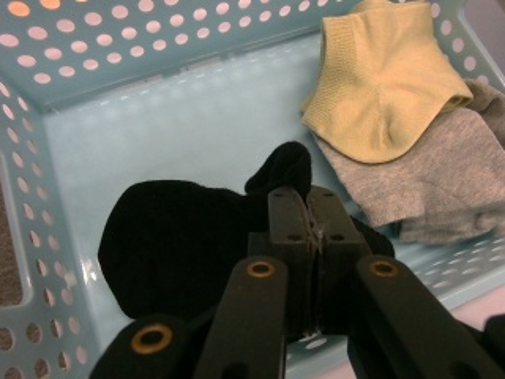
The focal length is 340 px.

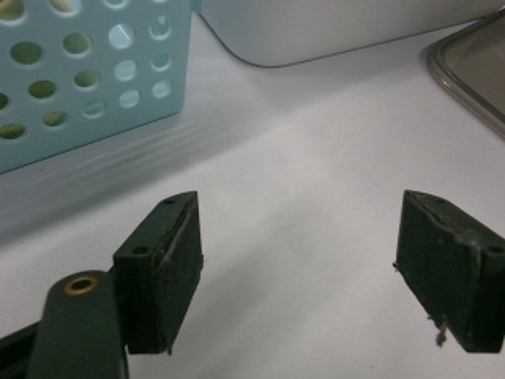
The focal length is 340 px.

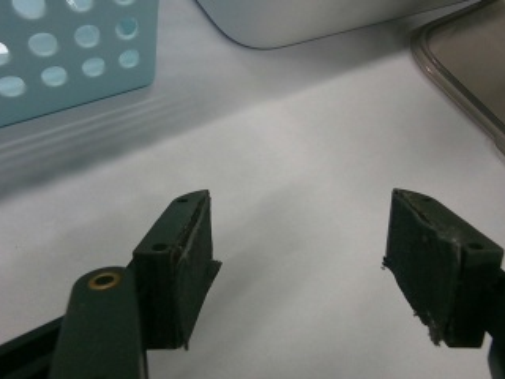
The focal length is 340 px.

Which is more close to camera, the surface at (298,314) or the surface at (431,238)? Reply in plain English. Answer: I'd say the surface at (431,238).
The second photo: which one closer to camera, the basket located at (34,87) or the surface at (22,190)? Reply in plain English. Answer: The nearer one is the basket located at (34,87).
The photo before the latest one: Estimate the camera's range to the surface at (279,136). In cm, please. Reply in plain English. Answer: The depth is 18.7 centimetres.
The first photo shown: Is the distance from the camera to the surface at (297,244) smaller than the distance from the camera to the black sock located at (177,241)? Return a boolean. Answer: true
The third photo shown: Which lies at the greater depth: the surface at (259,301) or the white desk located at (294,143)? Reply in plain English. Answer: The white desk located at (294,143), by depth.
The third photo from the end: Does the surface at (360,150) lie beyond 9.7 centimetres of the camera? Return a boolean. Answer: true
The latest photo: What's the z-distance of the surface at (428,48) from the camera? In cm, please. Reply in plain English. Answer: 24.6 centimetres or so.
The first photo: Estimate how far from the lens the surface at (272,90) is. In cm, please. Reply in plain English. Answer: It's 24.4 centimetres away.
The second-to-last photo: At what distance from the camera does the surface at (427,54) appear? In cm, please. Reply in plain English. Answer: Roughly 26.3 centimetres.
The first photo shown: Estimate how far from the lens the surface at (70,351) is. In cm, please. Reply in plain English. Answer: It's about 16.7 centimetres away.
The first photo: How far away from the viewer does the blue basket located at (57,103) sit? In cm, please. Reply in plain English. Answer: It's 23.4 centimetres away.
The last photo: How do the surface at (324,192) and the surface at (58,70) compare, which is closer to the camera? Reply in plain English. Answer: The surface at (58,70) is closer.
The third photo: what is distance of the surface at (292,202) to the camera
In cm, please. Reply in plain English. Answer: Estimated at 16.3 centimetres.
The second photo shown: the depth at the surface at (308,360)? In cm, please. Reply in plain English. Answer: The camera is 12.8 centimetres from the surface at (308,360).
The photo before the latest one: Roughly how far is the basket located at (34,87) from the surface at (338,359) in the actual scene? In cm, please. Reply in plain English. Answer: The distance is about 14.9 centimetres.
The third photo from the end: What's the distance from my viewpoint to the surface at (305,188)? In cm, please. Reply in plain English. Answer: I'd estimate 12.2 centimetres.
